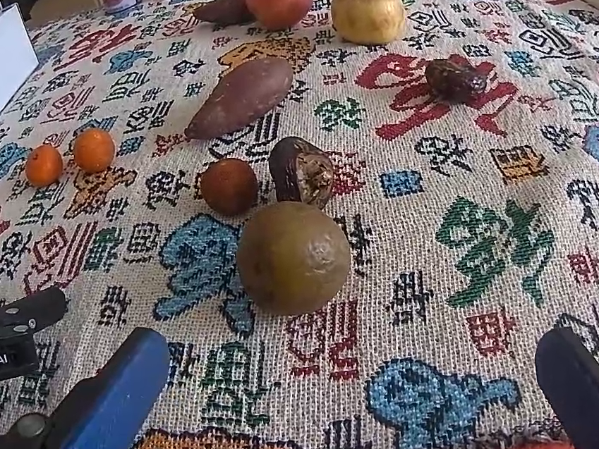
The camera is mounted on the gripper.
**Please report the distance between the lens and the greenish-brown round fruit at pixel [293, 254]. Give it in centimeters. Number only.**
16.7

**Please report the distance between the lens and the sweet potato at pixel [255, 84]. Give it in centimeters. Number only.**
28.5

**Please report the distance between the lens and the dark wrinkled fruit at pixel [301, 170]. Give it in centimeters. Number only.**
21.3

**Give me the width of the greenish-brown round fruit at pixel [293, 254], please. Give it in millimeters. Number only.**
47

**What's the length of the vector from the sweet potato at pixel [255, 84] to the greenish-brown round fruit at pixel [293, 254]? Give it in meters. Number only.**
0.162

